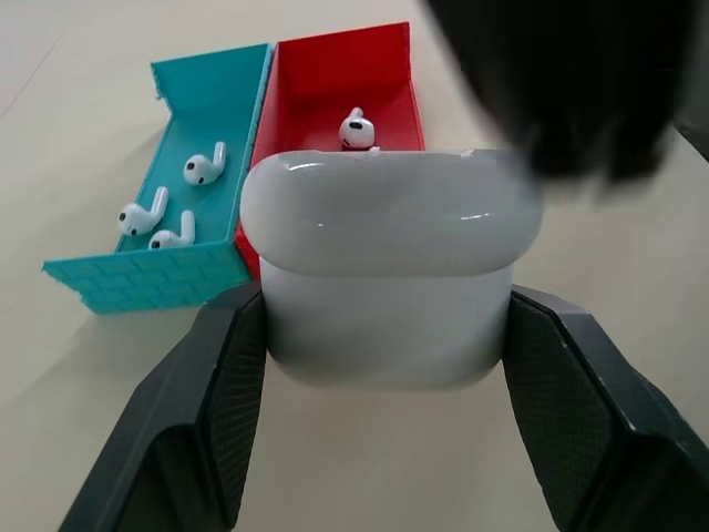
What's the straight distance from the white case at pixel column 387, row 267 over to the spot at pixel column 374, row 134? No need to be exact. Tell me briefly.
Somewhere around 214 millimeters.
How far does the spot at pixel column 563, row 368 sit from the spot at pixel column 348, row 310? No need to be exact. Answer in a sentence.
I get 38 millimeters.
Now determine: the spot at pixel column 348, row 310 or the spot at pixel column 374, row 134, which is farther from the camera? Answer in a sentence.
The spot at pixel column 374, row 134 is further away.
How far apart are the spot at pixel column 367, row 252 and the spot at pixel column 429, row 237 in real space, point to point? No need to be exact. Tell me briefly.
Roughly 11 millimeters in a straight line.
Based on this photo, what's the distance between the spot at pixel column 307, row 249 and the spot at pixel column 311, row 360? No need to be exact. Answer in a sentence.
My estimate is 24 millimeters.
What is the distance between the camera and the white case at pixel column 387, row 267? No need to be exact. Answer in a sentence.
It's roughly 77 millimeters from the lens.
how far away is the spot at pixel column 563, row 368 from the camera in this shot
No need to be exact. Tell me briefly.
Looks like 69 millimeters.
